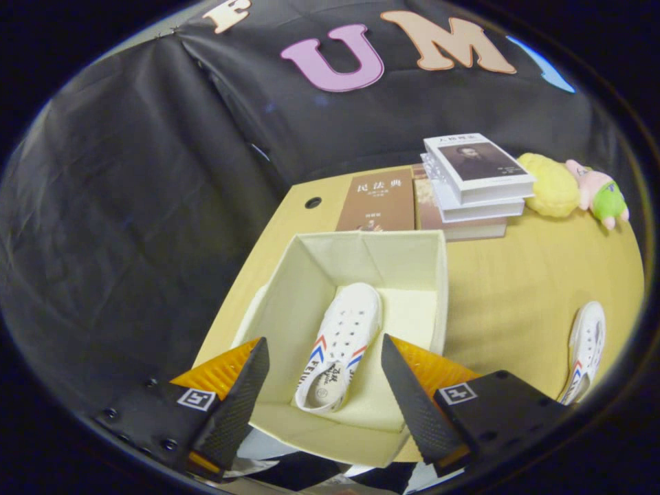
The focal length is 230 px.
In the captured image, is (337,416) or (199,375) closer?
(199,375)

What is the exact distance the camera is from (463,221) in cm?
36.1

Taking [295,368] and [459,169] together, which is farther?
[459,169]

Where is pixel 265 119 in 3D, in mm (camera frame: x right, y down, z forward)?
(-242, -563, 710)

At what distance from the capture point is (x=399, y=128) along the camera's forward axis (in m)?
0.65

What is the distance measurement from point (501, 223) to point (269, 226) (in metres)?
0.63

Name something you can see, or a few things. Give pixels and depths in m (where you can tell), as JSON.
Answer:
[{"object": "table", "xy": [500, 302], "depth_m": 0.277}, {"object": "open box", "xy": [424, 275], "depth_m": 0.292}, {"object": "plush toy", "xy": [575, 189]}]

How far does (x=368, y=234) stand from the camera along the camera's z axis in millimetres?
255

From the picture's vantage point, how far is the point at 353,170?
0.84 metres

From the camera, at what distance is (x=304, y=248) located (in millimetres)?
316

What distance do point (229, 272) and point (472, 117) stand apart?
1.05 metres

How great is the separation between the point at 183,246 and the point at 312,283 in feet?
1.75

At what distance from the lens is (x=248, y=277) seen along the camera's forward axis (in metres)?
0.56

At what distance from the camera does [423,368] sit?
0.304 ft

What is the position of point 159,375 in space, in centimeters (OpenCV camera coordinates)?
(-57.6, 48.9, 46.9)

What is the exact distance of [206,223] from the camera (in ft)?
2.26

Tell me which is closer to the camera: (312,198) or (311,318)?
(311,318)

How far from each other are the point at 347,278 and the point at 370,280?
39mm
